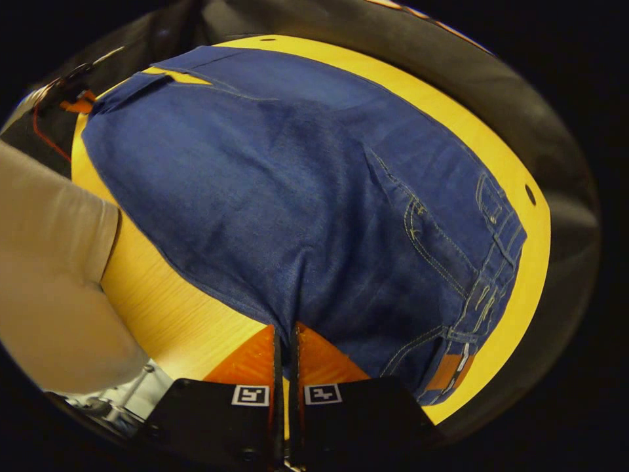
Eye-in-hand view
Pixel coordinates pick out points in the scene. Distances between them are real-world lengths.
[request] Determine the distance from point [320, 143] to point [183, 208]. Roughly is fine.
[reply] About 14 centimeters
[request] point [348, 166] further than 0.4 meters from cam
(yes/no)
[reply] No
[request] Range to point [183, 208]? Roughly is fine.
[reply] About 16 centimeters
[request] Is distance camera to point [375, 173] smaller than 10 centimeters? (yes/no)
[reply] No
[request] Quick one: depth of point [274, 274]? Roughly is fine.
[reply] About 15 centimeters
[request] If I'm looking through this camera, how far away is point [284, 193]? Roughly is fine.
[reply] About 16 centimeters
